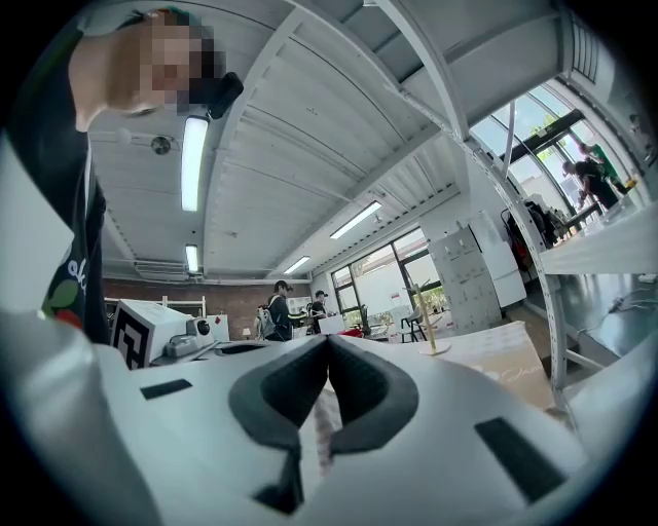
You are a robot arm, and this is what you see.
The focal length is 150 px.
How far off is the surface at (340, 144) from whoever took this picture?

It's 168.4 centimetres away.

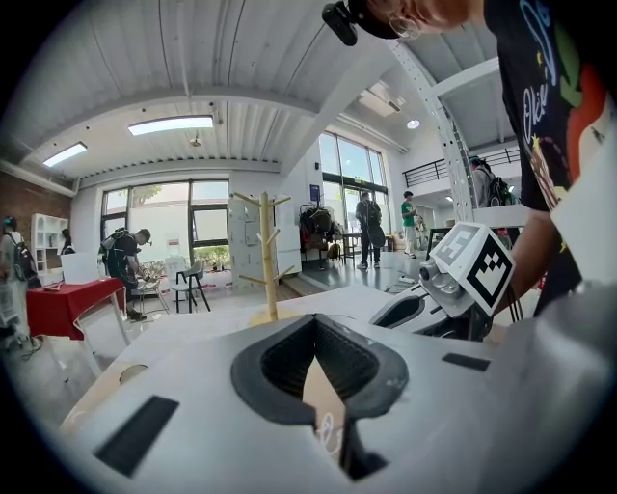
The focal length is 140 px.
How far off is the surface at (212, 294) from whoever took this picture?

It's 247.2 centimetres away.

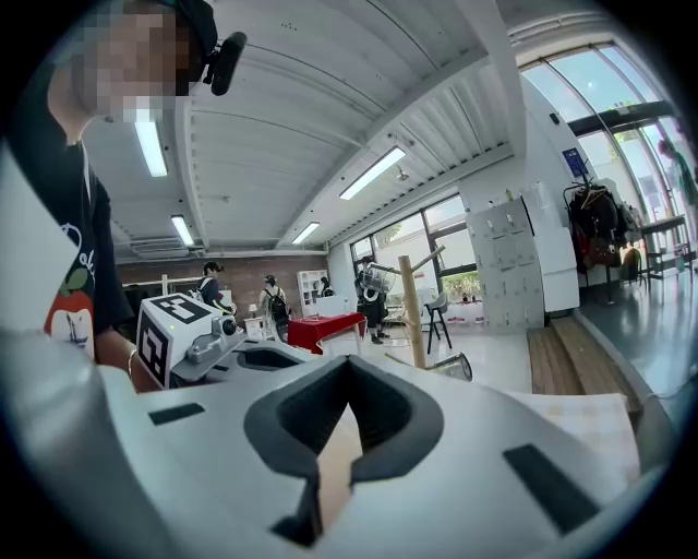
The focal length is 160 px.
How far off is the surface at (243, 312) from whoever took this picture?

It's 395.8 centimetres away.

